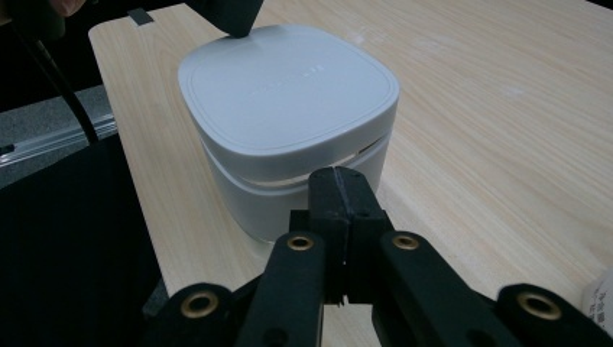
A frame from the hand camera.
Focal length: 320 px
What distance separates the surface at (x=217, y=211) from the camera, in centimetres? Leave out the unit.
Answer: 21.9
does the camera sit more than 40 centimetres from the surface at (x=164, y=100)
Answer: no
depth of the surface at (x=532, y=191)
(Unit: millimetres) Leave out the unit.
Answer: 227
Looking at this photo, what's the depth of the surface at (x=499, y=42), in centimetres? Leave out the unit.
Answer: 35.7
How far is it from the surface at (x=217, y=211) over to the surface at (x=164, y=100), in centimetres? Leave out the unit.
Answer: 14.7
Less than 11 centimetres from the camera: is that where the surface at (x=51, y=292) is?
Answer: no
